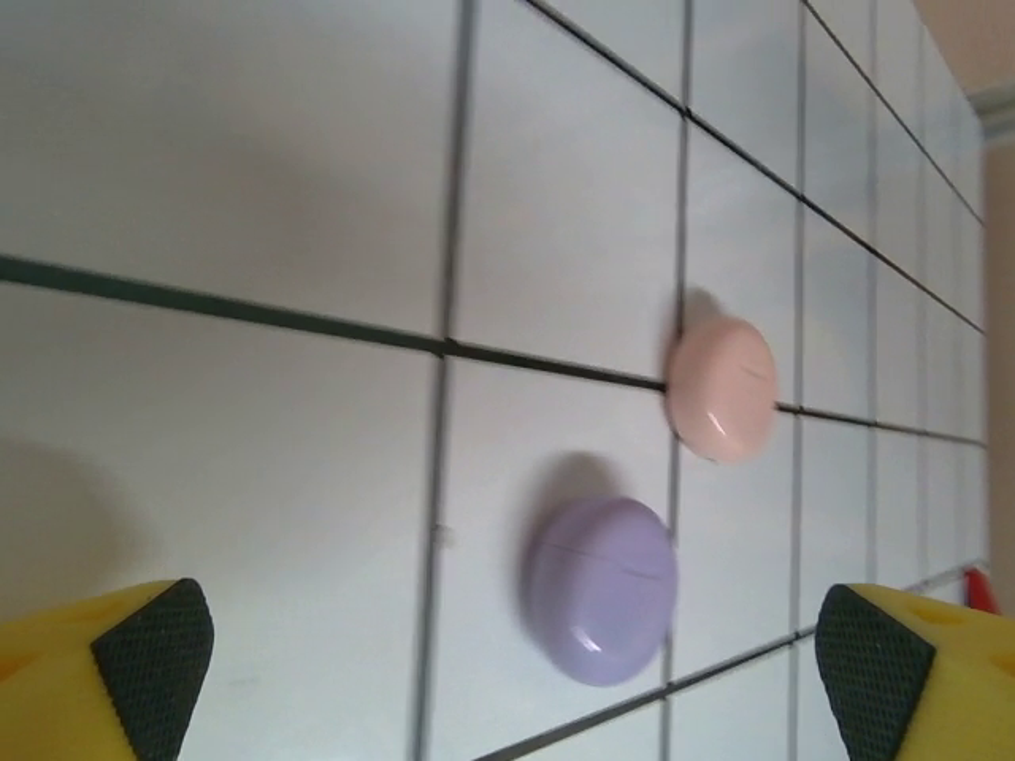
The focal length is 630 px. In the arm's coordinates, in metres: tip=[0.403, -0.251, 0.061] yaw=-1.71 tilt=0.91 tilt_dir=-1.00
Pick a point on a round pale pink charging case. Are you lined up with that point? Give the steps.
Round pale pink charging case: at (720, 379)
Spot straight below the gripper: (343, 563)
Gap right in the image: about 0.119 m
Gap up in the image: about 0.044 m
Image right, in the arm's axes = (cos(yaw), sin(yaw)) = (cos(-1.71), sin(-1.71)) = (-0.139, -0.990)
Image up, in the arm's axes = (-sin(yaw), cos(yaw)) = (0.990, -0.139)
Move = gap right * image right + gap up * image up = 0.119 * (-0.139, -0.990) + 0.044 * (0.990, -0.139) = (0.027, -0.124) m
New position = tip + move = (0.403, -0.251) + (0.027, -0.124) = (0.430, -0.375) m
Length of the move = sqrt(0.027^2 + (-0.124)^2) = 0.127 m
Lined up (within 0.02 m)? 0.127 >= 0.02, so no
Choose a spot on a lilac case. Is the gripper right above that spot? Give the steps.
Lilac case: at (600, 593)
Spot straight below the gripper: (343, 563)
Gap right in the image: about 0.061 m
Gap up in the image: about -0.014 m
Image right, in the arm's axes = (cos(yaw), sin(yaw)) = (cos(-1.71), sin(-1.71)) = (-0.139, -0.990)
Image up, in the arm's axes = (-sin(yaw), cos(yaw)) = (0.990, -0.139)
Move = gap right * image right + gap up * image up = 0.061 * (-0.139, -0.990) + (-0.014) * (0.990, -0.139) = (-0.022, -0.058) m
New position = tip + move = (0.403, -0.251) + (-0.022, -0.058) = (0.381, -0.309) m
Length of the move = sqrt((-0.022)^2 + (-0.058)^2) = 0.062 m
Lined up (within 0.02 m)? 0.062 >= 0.02, so no
